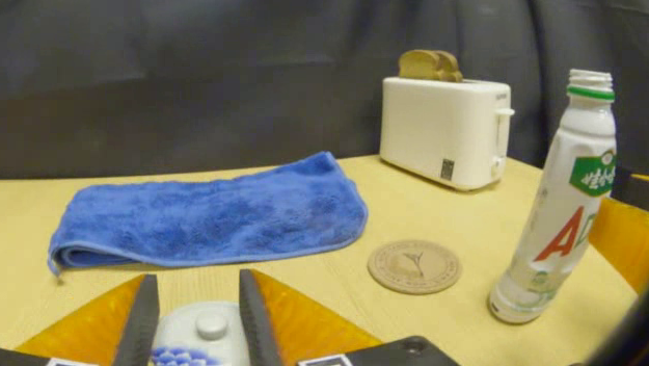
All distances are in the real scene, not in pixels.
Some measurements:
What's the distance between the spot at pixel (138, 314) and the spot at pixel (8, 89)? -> 0.612 m
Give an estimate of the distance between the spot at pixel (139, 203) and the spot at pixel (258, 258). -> 0.176 m
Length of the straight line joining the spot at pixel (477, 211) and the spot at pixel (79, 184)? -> 0.660 m
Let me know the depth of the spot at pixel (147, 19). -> 0.443 m
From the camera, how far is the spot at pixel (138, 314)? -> 0.096 m
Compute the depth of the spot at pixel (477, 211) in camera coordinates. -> 0.434 m
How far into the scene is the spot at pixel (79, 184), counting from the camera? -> 0.492 m
